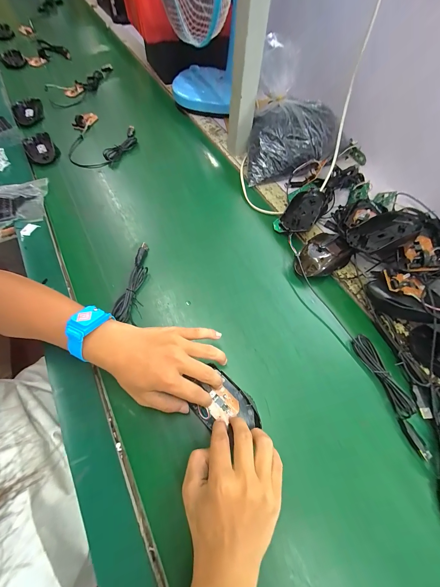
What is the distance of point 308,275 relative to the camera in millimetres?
381

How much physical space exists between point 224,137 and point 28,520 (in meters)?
0.779

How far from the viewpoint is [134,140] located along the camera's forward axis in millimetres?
549

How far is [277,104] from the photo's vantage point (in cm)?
51.0

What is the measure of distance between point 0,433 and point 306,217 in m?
0.614

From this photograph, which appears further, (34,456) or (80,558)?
(34,456)

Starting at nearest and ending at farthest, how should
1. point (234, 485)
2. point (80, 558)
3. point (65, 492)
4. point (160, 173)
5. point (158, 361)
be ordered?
point (234, 485)
point (158, 361)
point (80, 558)
point (65, 492)
point (160, 173)

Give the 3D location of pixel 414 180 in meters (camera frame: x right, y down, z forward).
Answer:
(0.471, -0.272, 0.555)

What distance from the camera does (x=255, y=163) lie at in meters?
0.489

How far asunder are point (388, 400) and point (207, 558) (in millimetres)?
283

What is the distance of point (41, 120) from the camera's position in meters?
0.588

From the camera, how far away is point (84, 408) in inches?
12.15

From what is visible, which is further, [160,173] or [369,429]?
[160,173]

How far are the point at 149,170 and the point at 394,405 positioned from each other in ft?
2.207

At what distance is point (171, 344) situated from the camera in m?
0.266

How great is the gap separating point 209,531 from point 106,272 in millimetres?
464

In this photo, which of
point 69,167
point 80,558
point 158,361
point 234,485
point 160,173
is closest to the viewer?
point 234,485

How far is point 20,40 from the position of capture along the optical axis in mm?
762

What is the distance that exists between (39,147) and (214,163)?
41.2 cm

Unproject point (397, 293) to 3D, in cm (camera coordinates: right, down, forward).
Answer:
(26.2, 0.0, 34.0)

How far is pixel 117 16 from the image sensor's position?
0.925m

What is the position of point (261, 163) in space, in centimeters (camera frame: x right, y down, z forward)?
(8.8, -27.6, 48.8)

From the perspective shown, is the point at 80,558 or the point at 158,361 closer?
the point at 158,361
